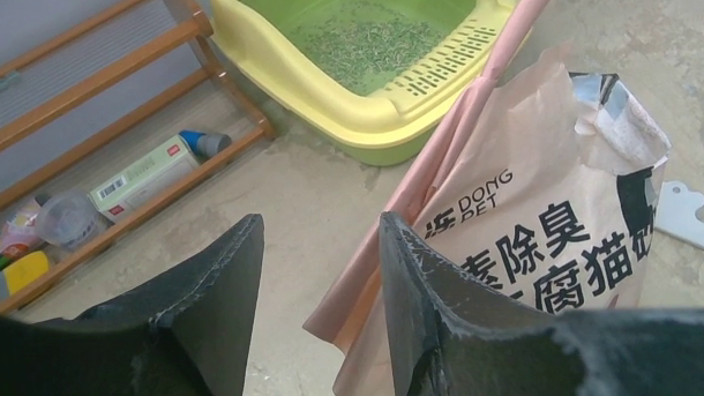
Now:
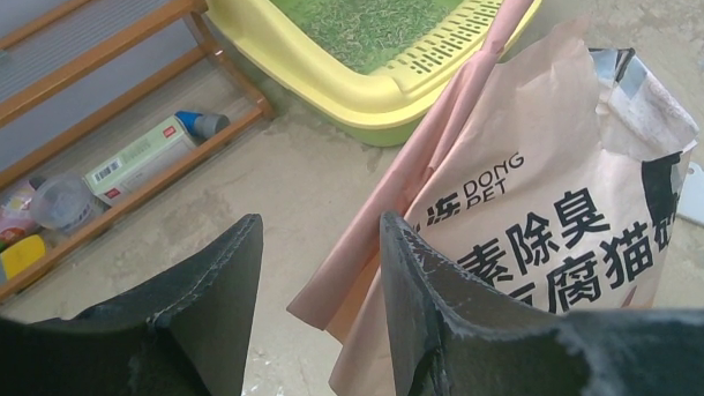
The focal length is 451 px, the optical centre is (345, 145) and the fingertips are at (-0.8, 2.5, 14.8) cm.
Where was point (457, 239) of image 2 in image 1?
[452, 251]
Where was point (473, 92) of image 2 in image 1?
[474, 116]
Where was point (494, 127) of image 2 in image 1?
[490, 147]
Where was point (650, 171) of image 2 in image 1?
[625, 184]
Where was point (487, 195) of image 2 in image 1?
[480, 210]
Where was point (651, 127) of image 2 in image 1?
[632, 146]
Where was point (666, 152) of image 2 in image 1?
[640, 168]
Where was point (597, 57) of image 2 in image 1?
[582, 80]
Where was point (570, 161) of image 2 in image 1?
[553, 175]
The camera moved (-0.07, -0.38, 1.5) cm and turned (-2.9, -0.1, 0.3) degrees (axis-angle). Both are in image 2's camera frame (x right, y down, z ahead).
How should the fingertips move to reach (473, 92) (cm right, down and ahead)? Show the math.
In image 1: (474, 116)
Lens distortion: small
Without the rotation = (474, 116) rotated by (2.9, 0.1, -0.3) degrees = (475, 92)
Parallax in x = 475 − 473 = 2 px, too small to triangulate
Depth ≈ 16.1 cm
Right of the camera = (x − centre x) × depth / focal length = (473 − 345) × 16.1 / 451 = 4.6 cm
Down from the camera = (y − centre y) × depth / focal length = (92 − 145) × 16.1 / 451 = -1.9 cm
Offset = (right, down, depth) − fingertips = (4.6, -1.9, 16.1) − (-0.8, 2.5, 14.8) = (5.4, -4.4, 1.3) cm
Would the fingertips close on that exact spot? no
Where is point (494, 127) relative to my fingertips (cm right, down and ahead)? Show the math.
In image 1: (490, 147)
Lens distortion: small
Without the rotation = (490, 147) rotated by (2.9, 0.1, -0.3) degrees = (491, 123)
Parallax in y = 123 − 127 = -4 px, too small to triangulate
Depth ≈ 17.5 cm
Right of the camera = (x − centre x) × depth / focal length = (494 − 345) × 17.5 / 451 = 5.8 cm
Down from the camera = (y − centre y) × depth / focal length = (127 − 145) × 17.5 / 451 = -0.7 cm
Offset = (right, down, depth) − fingertips = (5.8, -0.7, 17.5) − (-0.8, 2.5, 14.8) = (6.6, -3.2, 2.7) cm
Would the fingertips close on that exact spot? no
